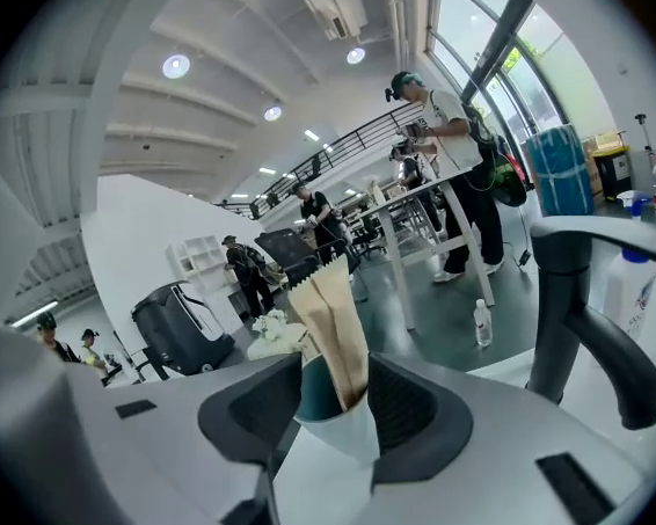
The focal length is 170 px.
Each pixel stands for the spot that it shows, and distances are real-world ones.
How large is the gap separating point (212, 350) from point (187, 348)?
0.943 feet

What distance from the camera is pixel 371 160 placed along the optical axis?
4615 millimetres

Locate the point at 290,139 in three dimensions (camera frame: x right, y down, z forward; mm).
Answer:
(-1315, -4242, 5324)

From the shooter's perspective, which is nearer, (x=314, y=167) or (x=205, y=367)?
(x=205, y=367)

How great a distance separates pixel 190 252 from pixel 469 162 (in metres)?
3.92

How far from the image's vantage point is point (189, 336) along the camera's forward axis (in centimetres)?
145.5

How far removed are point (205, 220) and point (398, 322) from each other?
4162 mm

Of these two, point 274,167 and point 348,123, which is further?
point 274,167

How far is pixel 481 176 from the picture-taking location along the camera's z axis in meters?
0.80

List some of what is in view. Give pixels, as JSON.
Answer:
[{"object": "cup", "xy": [337, 428]}, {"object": "wrapped toothbrush", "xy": [335, 323]}]

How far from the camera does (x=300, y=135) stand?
17.026ft

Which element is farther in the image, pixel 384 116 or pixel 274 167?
pixel 274 167

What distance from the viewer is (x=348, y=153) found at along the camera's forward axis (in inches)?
189.24

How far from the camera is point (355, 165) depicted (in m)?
4.79

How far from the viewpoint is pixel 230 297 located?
10.515 feet

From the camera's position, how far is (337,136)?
17.430 feet

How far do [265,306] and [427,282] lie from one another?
2796mm

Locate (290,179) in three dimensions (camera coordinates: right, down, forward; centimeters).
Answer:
(-145.2, -320.6, 633.4)
